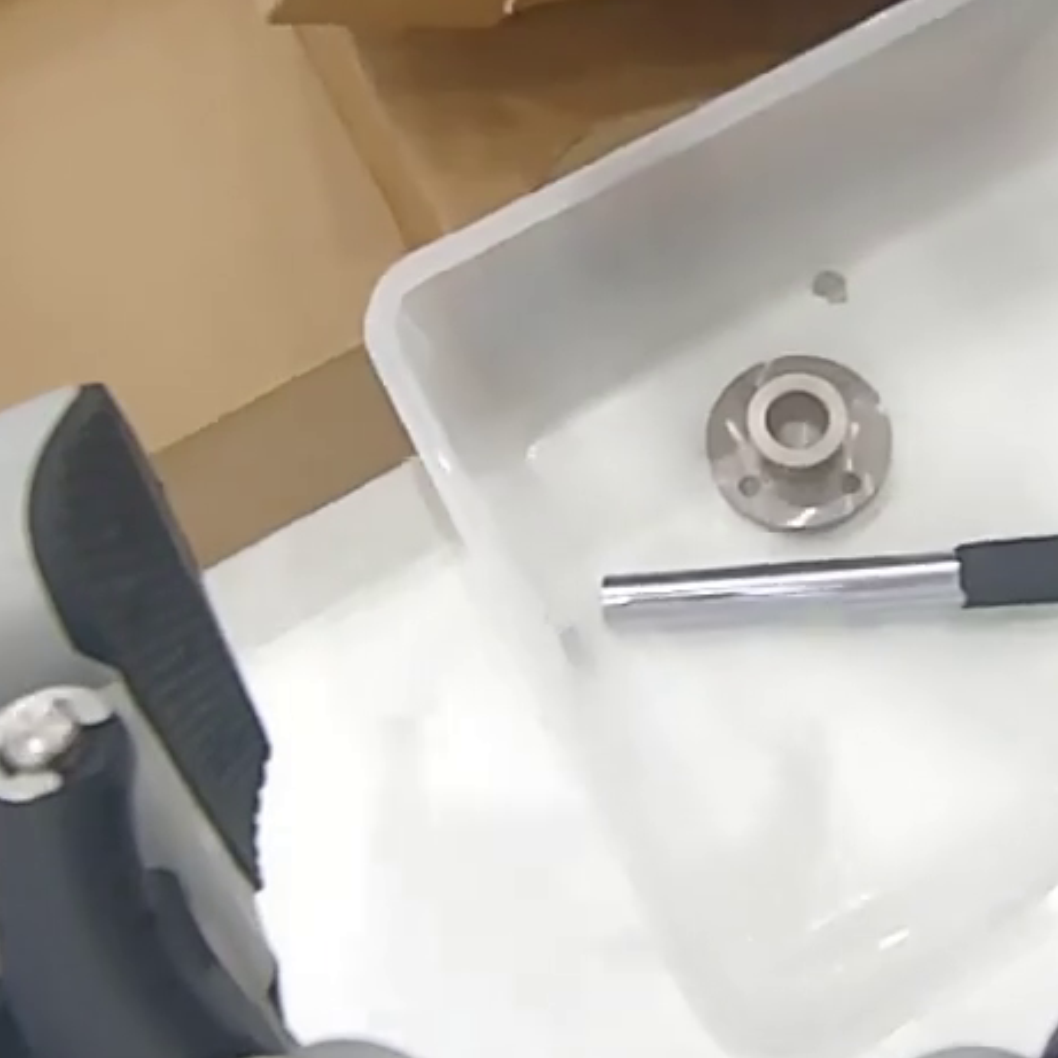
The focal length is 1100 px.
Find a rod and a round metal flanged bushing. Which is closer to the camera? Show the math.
Rod: pixel (1054, 570), depth ≈ 30.6 cm
Round metal flanged bushing: pixel (799, 434), depth ≈ 34.0 cm
Compare the depths: 30.6 < 34.0
Closer: rod
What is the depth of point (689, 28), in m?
0.338
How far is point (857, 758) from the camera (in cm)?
31.3
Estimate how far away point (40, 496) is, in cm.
9.3
